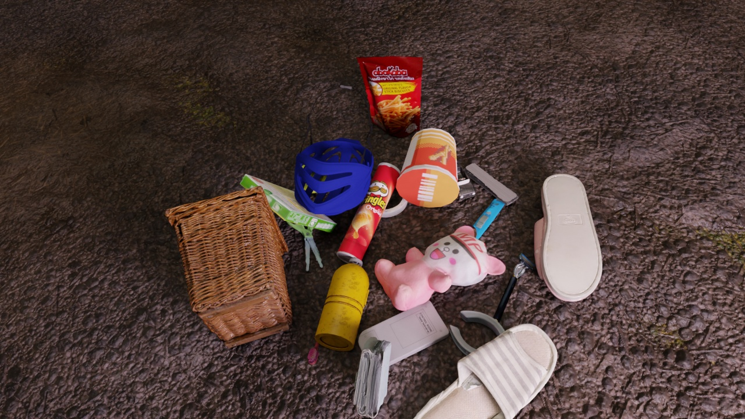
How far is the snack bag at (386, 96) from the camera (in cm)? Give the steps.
Opposite edges: (391, 56), (391, 135)
Actual size across the view ≈ 17.6 cm
Size in the image = 135 − 56 = 79 px
Focal length ≈ 530 px
Distance = focal length × actual size ÷ size in the image = 530 × 17.6 ÷ 79 = 118.1 cm
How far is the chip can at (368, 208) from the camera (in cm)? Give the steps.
Opposite edges: (390, 163), (347, 262)
Actual size across the view ≈ 21.5 cm
Size in the image = √((390 − 347)² + (262 − 163)²) = 108 px
Distance = focal length × actual size ÷ size in the image = 530 × 21.5 ÷ 108 = 105.5 cm
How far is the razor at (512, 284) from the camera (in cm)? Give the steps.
Opposite edges: (527, 257), (499, 322)
Actual size across the view ≈ 12.8 cm
Size in the image = √((527 − 499)² + (322 − 257)²) = 71 px
Distance = focal length × actual size ÷ size in the image = 530 × 12.8 ÷ 71 = 95.5 cm
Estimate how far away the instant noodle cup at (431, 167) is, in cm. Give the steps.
Opposite edges: (427, 128), (427, 207)
Actual size across the view ≈ 16.2 cm
Size in the image = 207 − 128 = 79 px
Distance = focal length × actual size ÷ size in the image = 530 × 16.2 ÷ 79 = 108.7 cm
